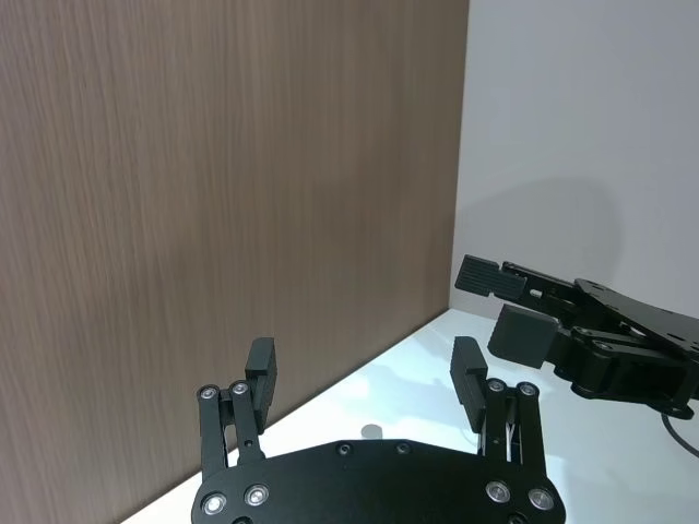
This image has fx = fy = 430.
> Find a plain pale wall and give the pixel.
(590, 143)
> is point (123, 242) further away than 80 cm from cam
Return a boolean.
False
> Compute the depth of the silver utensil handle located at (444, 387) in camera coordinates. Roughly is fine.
I'd need a view that shows the silver utensil handle, and this one doesn't.
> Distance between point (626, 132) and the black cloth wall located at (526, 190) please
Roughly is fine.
I'd need a view that shows the black cloth wall, and this one doesn't.
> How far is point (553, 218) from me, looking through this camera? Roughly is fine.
66 cm.
